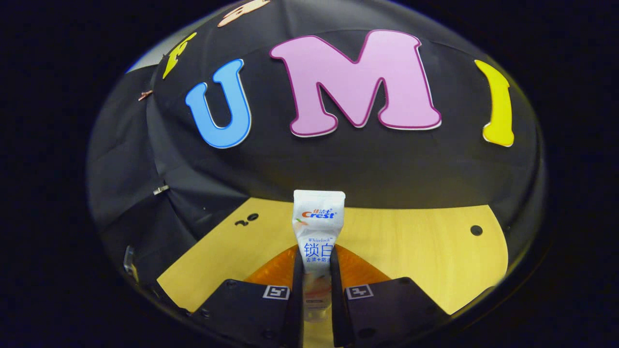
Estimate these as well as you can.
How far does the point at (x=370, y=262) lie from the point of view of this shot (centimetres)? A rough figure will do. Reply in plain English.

Seen from the camera, the point at (x=370, y=262) lies at a depth of 33 centimetres.

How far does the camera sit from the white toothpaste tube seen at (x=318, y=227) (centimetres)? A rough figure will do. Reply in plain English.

In this image, the depth of the white toothpaste tube seen at (x=318, y=227) is roughly 11 centimetres.

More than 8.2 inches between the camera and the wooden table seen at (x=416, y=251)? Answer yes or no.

Yes

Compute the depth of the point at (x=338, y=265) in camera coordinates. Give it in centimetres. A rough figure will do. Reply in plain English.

In this image, the depth of the point at (x=338, y=265) is roughly 10 centimetres.

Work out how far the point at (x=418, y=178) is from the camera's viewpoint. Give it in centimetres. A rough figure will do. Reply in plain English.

In this image, the depth of the point at (x=418, y=178) is roughly 37 centimetres.

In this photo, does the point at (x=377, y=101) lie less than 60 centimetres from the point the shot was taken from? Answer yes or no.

Yes

